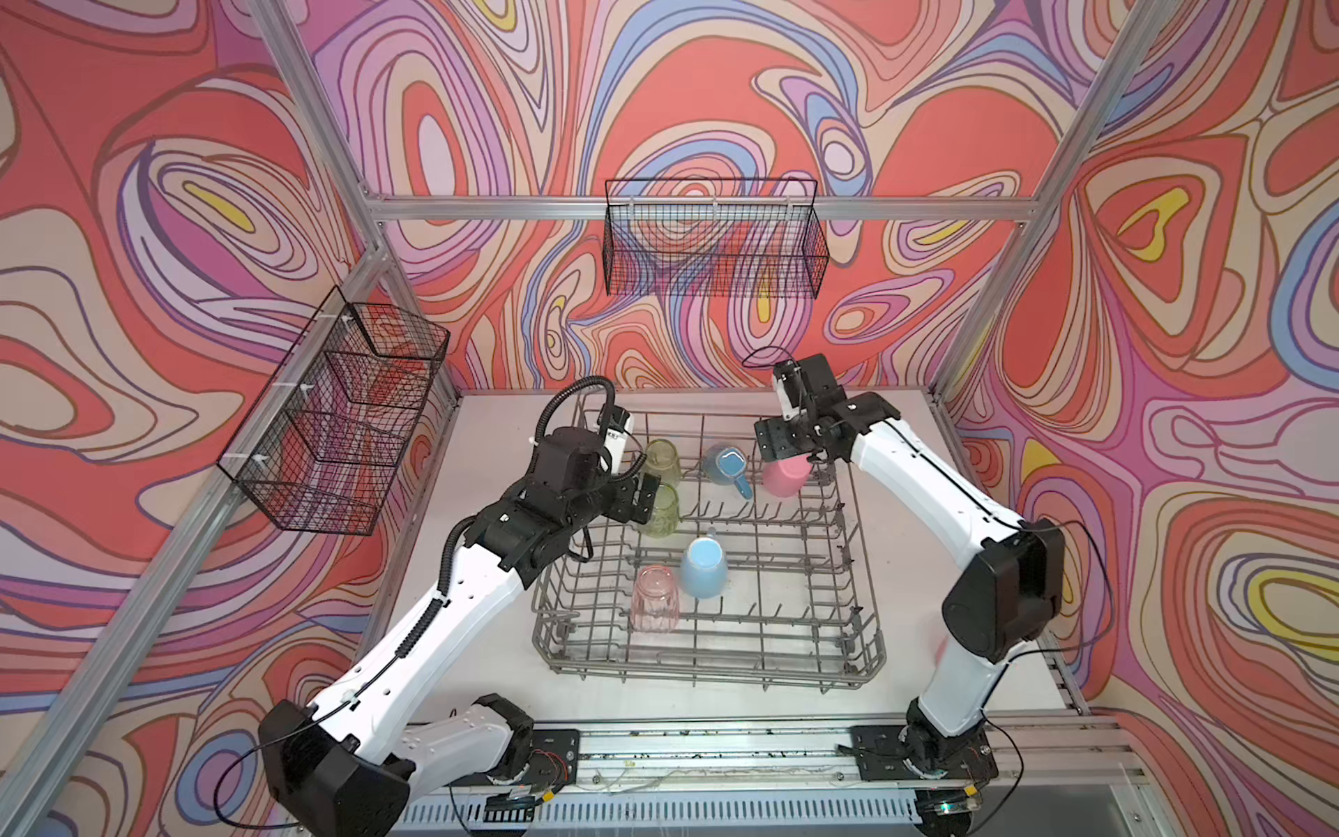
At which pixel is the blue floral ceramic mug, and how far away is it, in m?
(722, 464), 0.898 m
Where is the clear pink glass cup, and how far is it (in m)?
(655, 595), 0.784 m
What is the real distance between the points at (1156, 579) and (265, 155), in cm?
136.6
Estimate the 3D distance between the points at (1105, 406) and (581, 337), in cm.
97.7
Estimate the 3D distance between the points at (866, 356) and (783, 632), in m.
0.700
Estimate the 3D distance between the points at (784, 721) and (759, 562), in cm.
25.0
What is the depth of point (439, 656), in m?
0.438
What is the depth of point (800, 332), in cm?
117.2
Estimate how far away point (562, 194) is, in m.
0.931
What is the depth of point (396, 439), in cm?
72.7
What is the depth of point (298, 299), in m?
0.770
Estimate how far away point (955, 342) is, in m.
1.197
